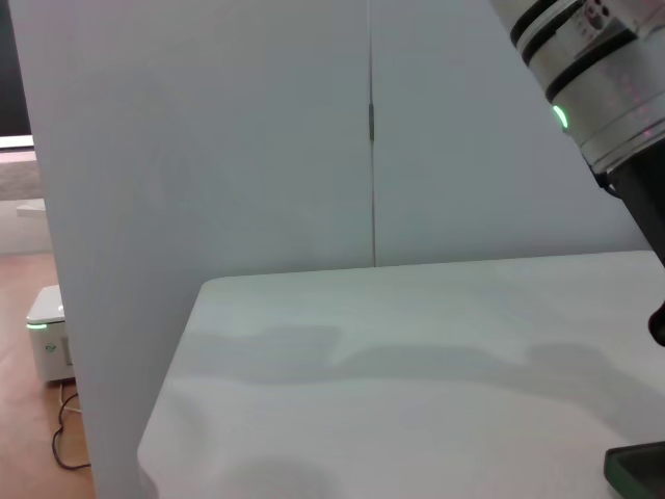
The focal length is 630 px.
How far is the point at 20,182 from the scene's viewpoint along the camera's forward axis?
107.02 inches

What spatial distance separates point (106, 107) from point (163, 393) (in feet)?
1.17

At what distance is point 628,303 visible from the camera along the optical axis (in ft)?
2.15

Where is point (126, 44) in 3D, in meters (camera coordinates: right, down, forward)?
(-0.226, -0.219, 0.673)

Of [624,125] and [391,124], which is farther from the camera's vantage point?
[391,124]

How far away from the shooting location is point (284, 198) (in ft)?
2.44

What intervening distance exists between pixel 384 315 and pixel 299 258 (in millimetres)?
179

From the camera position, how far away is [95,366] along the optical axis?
0.78 meters

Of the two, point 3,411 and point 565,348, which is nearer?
point 565,348

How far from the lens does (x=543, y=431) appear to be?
430mm

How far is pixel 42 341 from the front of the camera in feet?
6.24

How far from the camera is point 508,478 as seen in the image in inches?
15.06

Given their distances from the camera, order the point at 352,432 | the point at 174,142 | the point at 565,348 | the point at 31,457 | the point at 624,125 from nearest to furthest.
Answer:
the point at 624,125 < the point at 352,432 < the point at 565,348 < the point at 174,142 < the point at 31,457

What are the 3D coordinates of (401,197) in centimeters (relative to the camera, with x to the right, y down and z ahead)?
(7.6, -6.6, 76.5)

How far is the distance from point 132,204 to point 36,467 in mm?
1122

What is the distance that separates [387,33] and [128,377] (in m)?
0.52

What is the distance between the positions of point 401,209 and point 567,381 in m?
0.33

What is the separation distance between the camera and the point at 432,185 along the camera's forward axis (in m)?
0.77

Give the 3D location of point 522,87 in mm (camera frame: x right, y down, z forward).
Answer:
(215, -192, 747)

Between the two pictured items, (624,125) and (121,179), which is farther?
(121,179)

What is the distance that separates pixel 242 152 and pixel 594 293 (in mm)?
419

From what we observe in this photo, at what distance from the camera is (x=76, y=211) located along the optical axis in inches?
28.37

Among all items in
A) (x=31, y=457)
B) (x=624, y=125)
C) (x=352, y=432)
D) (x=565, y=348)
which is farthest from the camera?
(x=31, y=457)
